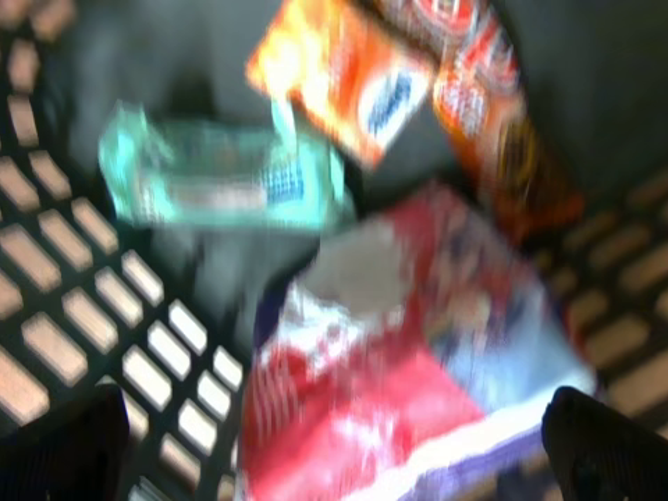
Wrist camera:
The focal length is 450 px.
> Pushing it away from the image centre, which direction does the green packet near <199, 173> go: left or right?
Left.
> Looking from the bottom of the picture upward, is the orange packet near <326, 63> seen later than the green packet near <199, 173>?
Yes.
> Reading this photo left to right like a line of text, which comes first, the orange packet near <326, 63> or the green packet near <199, 173>?
The green packet.
> With y growing downward, would a filter keeping objects whose y is greater than the y of the green packet near <199, 173> keep the orange packet near <326, 63>?
No.
